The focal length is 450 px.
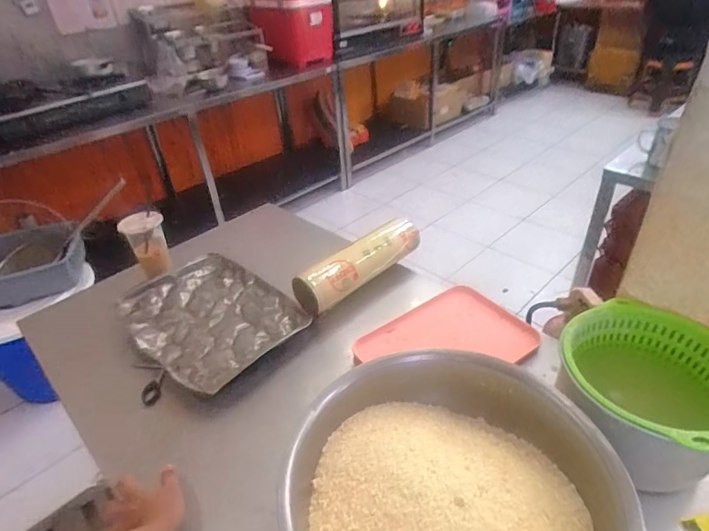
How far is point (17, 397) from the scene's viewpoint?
202.2cm

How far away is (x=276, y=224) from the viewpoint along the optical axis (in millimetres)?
1409

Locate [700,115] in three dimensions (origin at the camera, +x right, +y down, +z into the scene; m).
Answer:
(0.417, -0.182, 0.537)

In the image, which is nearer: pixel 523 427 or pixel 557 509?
pixel 557 509

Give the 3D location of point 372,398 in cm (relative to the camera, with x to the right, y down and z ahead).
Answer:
(2.7, 19.7, 65.8)

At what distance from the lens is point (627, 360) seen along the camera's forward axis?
71.7cm

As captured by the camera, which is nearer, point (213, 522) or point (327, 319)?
point (213, 522)

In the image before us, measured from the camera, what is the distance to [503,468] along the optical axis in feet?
1.84

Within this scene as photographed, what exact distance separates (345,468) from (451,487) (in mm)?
138

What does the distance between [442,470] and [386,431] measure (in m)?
0.09

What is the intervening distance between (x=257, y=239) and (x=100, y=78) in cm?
174.9

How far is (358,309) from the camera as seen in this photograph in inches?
37.74

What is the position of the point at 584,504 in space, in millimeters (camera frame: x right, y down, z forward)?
(279, 291, 541)

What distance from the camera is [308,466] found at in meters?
0.58

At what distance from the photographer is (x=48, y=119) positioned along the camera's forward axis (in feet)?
7.09

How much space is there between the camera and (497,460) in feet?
1.88

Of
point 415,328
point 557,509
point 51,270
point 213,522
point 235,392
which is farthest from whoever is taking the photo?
point 51,270

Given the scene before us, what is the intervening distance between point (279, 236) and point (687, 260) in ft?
3.49

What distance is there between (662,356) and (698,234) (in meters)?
0.20

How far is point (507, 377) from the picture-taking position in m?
0.63

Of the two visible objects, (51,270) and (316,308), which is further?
(51,270)

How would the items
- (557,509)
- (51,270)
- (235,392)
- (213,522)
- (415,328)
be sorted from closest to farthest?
(557,509), (213,522), (235,392), (415,328), (51,270)

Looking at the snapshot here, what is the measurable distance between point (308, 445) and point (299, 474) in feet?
0.12
